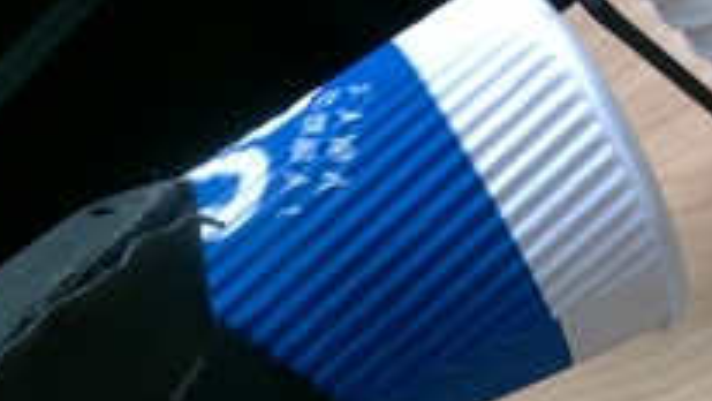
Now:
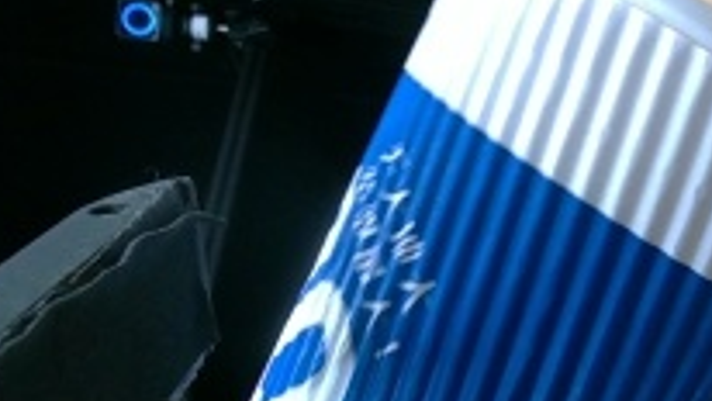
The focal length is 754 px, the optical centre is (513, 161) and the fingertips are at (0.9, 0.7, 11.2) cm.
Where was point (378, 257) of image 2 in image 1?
[313, 148]
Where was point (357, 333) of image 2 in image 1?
[269, 191]
